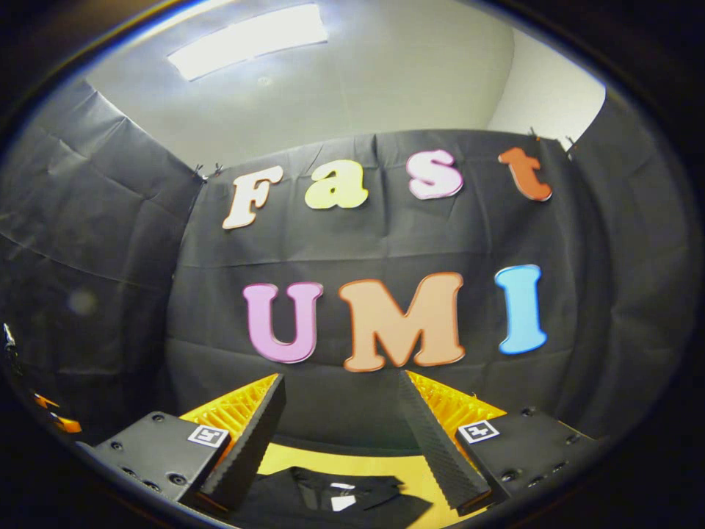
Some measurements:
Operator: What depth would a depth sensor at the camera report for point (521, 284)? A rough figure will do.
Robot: 600 mm.
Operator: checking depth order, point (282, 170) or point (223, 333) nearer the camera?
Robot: Point (223, 333).
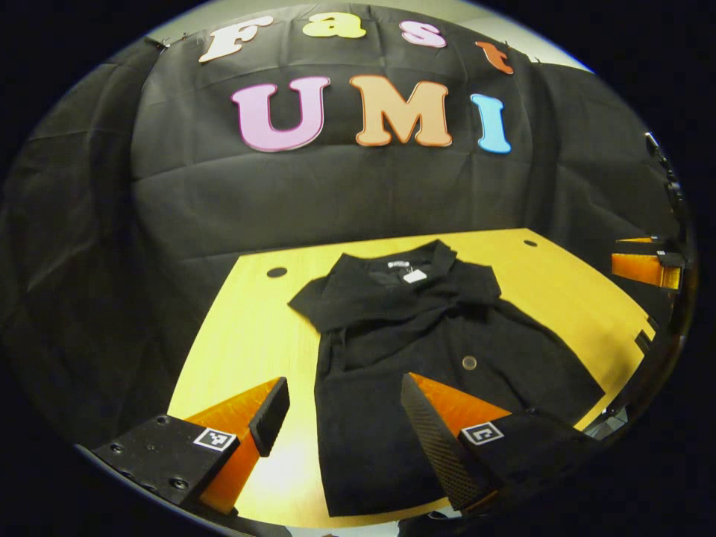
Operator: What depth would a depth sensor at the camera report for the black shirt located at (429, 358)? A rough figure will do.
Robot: 288 mm.
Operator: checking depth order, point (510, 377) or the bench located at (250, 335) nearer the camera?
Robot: Point (510, 377).
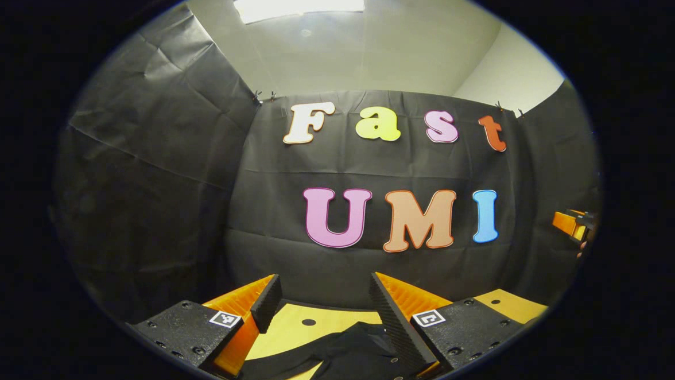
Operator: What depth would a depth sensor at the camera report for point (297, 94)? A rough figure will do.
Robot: 1059 mm.
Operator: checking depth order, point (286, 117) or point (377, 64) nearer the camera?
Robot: Point (286, 117).
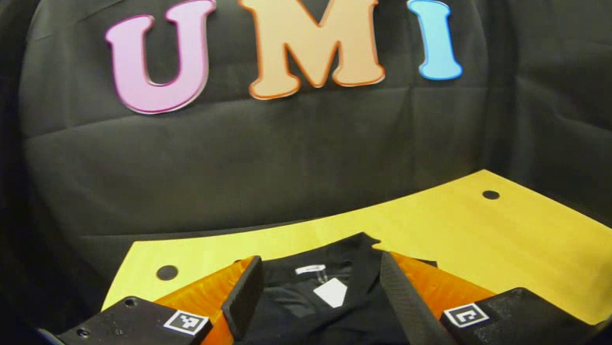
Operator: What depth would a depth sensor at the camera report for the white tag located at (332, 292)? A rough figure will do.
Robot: 357 mm.
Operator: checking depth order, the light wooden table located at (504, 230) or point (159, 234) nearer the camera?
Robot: The light wooden table located at (504, 230).
